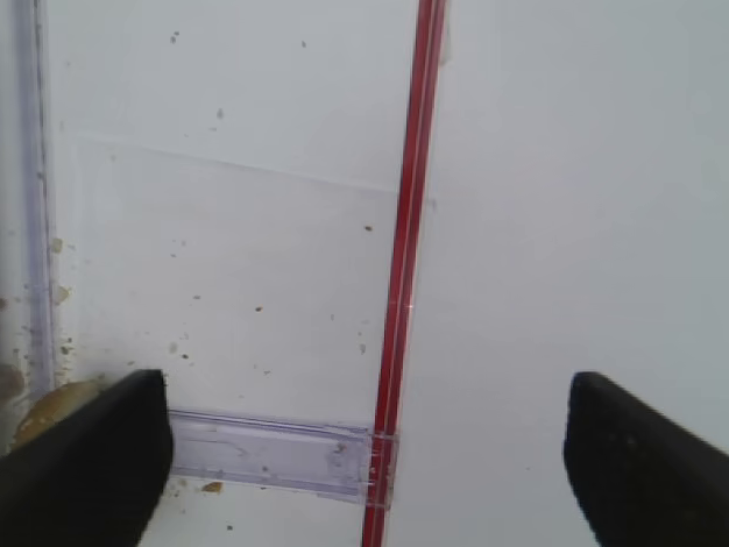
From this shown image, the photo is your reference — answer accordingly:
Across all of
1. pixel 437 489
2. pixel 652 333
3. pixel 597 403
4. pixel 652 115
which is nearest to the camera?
pixel 597 403

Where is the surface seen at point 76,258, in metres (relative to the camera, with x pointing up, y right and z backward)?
(0.007, -0.131, -0.261)

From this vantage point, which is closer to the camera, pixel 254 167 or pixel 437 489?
pixel 254 167

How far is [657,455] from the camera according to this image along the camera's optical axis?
0.09 metres

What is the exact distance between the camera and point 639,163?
23.6 cm

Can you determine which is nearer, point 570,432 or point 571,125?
point 570,432

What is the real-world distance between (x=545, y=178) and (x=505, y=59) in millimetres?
51

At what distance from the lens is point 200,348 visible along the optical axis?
270mm

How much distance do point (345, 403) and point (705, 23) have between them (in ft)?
0.72

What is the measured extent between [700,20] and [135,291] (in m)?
0.26

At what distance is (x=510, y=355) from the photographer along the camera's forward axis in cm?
26.2

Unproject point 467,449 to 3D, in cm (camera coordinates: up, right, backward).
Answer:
(-8.5, 5.0, -27.6)

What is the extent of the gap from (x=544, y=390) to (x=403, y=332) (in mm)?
71

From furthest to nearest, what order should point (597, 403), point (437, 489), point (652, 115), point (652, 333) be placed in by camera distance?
point (437, 489) > point (652, 333) > point (652, 115) > point (597, 403)

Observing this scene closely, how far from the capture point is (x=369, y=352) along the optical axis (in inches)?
10.45

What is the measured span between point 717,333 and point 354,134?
0.600 feet

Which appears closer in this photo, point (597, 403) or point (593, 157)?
point (597, 403)

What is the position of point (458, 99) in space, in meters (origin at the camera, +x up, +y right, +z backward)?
(0.072, 0.039, -0.233)

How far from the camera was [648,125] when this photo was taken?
0.23m

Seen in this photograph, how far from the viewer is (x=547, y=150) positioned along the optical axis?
237 millimetres

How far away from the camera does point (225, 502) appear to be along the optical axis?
0.957 ft

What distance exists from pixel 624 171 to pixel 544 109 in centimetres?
4.3

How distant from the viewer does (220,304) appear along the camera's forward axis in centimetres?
26.3
